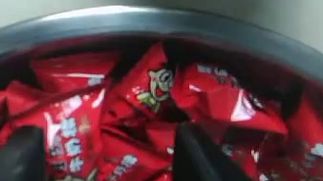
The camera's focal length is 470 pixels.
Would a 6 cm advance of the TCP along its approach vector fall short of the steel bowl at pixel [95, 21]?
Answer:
no
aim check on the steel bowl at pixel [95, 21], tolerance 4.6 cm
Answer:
yes
